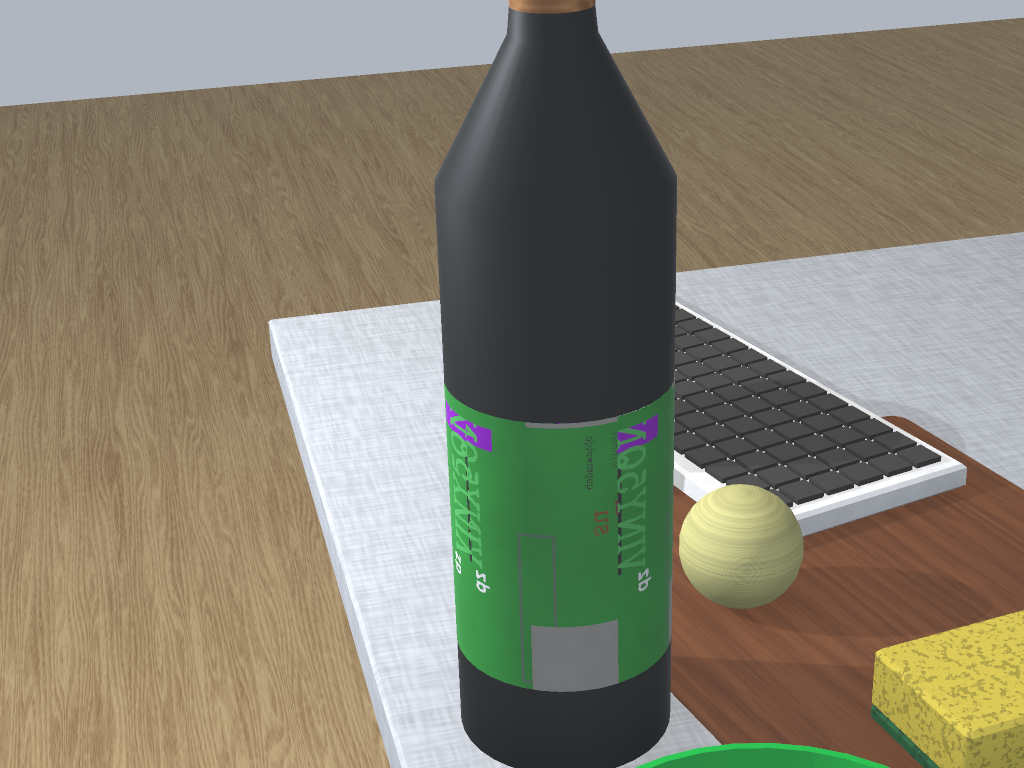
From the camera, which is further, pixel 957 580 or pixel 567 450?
pixel 957 580

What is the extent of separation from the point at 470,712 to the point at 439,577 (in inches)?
5.22

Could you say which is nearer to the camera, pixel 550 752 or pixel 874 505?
pixel 550 752

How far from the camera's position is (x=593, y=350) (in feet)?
1.895

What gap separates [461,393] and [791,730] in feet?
0.670

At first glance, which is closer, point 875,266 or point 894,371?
point 894,371

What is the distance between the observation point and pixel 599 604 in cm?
62.1

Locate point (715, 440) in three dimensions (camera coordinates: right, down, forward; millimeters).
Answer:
(109, 30, 879)

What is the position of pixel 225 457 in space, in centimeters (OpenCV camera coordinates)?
(-47.3, 12.1, 271.4)

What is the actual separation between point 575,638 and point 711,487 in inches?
9.06

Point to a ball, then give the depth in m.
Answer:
(741, 546), 0.726 m

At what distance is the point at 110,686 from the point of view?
2.123m

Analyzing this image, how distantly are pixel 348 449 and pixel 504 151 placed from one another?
38.8 centimetres

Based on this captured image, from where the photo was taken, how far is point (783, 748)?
1.908 feet

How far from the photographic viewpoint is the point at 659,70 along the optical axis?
5.032 metres

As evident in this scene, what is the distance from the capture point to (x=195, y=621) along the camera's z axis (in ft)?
7.411

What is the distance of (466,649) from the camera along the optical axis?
0.656m

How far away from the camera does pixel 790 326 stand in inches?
41.94
